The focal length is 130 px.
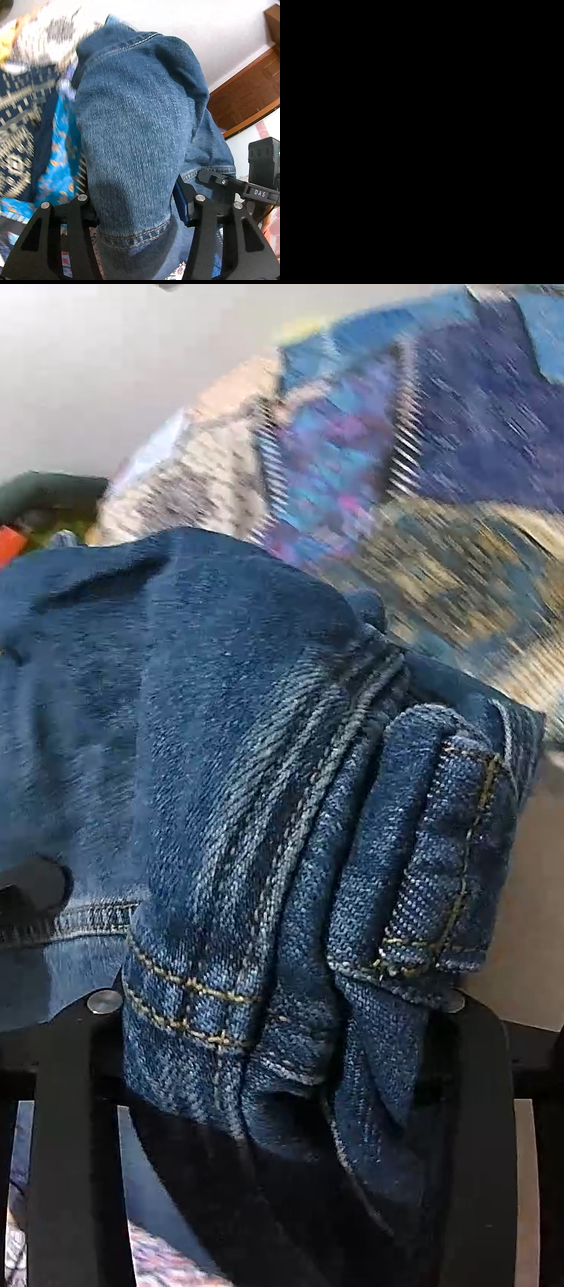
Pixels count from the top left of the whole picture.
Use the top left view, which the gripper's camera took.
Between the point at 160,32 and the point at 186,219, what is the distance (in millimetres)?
1514

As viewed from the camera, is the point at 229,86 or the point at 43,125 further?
the point at 229,86

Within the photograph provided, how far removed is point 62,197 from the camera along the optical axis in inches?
5.73

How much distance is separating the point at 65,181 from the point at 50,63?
1.006ft

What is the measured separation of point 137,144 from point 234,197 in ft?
0.507

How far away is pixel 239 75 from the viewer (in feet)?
4.769

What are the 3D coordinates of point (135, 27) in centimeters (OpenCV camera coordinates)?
(-5.1, -109.5, 94.0)

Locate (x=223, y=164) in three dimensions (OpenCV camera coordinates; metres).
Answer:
(0.122, 0.036, 0.162)

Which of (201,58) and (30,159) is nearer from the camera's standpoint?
(30,159)

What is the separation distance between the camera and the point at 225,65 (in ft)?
4.810

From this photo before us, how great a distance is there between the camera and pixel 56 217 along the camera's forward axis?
0.195 ft

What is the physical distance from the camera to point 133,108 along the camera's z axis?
0.076 metres

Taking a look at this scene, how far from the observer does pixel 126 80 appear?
83 millimetres

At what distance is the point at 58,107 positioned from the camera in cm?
20.3

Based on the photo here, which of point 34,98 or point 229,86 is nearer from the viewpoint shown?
point 34,98

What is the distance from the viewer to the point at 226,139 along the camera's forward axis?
44.93 inches

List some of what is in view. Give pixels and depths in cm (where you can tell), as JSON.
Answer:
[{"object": "dark navy patterned cloth", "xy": [6, 129]}, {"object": "bright blue cloth", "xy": [62, 151], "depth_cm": 16.8}]

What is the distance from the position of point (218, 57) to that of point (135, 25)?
3.957 feet
